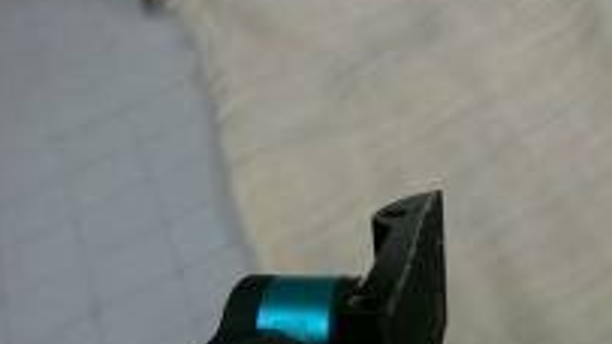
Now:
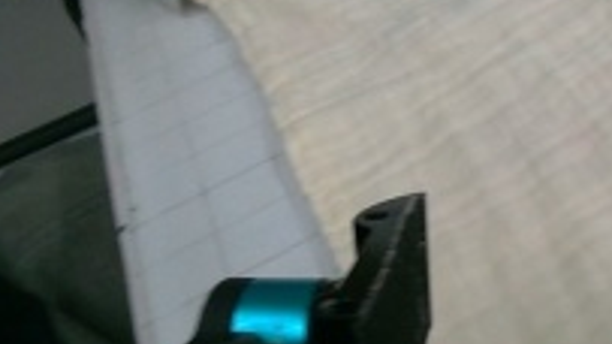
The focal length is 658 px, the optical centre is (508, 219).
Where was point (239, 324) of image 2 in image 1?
on the gripper
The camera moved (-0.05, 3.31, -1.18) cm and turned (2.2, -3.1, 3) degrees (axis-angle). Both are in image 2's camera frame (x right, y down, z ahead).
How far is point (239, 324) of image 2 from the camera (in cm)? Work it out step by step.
Same point in image 1: it moves with the camera, so can't triangulate
Estimated depth ≈ 7.6 cm
